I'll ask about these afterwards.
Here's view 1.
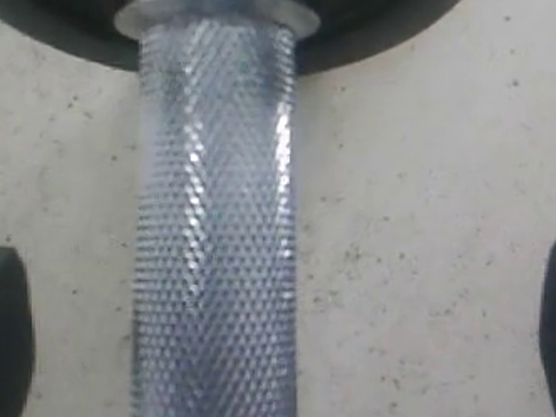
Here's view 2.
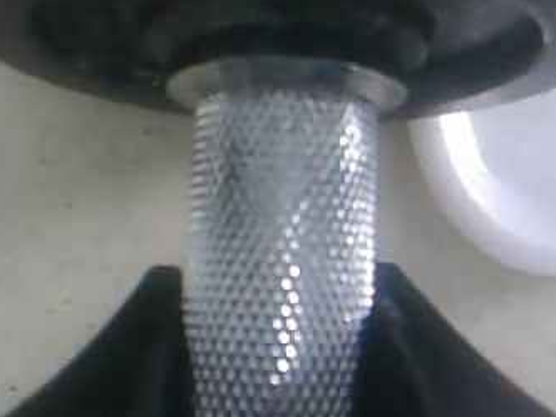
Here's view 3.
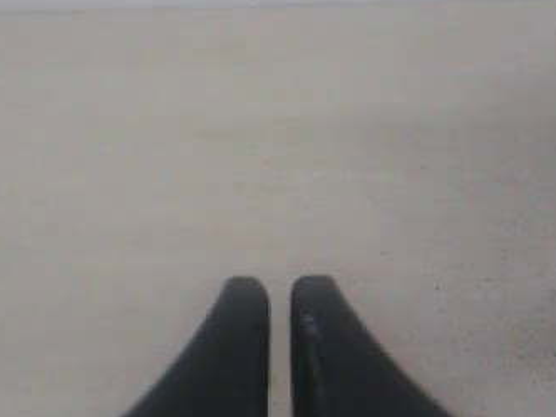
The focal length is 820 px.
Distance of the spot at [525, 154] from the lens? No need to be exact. 459 mm
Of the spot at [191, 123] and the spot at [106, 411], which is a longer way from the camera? the spot at [191, 123]
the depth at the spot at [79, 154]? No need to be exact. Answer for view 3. 482 mm
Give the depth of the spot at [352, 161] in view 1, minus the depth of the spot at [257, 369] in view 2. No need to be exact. 66 mm
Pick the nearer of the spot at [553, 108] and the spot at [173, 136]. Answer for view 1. the spot at [173, 136]
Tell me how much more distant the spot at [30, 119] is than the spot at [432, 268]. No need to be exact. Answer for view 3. 131 mm
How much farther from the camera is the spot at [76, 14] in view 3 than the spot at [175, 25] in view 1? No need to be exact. 534 mm
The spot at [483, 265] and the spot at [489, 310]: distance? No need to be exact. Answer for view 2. 10 mm
